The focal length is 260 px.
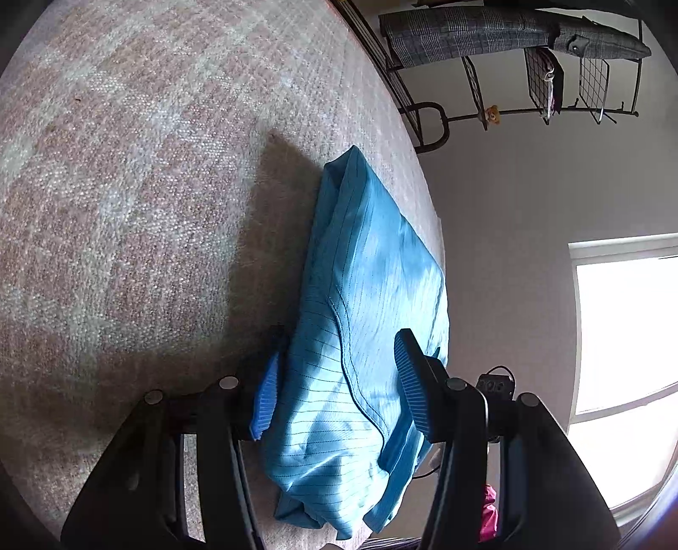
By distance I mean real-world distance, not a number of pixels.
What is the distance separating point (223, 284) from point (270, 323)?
0.04 meters

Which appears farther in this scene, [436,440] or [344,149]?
[344,149]

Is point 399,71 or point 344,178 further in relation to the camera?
point 399,71

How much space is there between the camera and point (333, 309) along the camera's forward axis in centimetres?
13.0

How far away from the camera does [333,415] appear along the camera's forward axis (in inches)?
4.91

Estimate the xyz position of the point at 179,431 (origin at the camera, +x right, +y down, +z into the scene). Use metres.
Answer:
(-0.057, 0.058, 0.067)

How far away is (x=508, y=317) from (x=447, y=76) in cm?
125.1

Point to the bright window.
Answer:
(626,338)

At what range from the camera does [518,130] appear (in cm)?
113.2

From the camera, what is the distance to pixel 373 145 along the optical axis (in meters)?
0.29

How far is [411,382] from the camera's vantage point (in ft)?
0.32

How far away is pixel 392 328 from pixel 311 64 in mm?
244

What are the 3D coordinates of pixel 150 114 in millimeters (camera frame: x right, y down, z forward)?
(-87, -71, 81)

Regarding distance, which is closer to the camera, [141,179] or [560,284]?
[141,179]

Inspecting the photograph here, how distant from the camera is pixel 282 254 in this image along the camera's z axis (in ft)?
0.51

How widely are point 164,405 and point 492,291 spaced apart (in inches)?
50.65

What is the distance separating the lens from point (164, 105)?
8.6cm

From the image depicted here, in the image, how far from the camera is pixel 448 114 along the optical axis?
1.23 m

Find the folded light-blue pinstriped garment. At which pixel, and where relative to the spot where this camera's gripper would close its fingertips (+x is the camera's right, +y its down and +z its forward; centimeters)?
(364,338), offset (1.5, 0.5, 1.8)
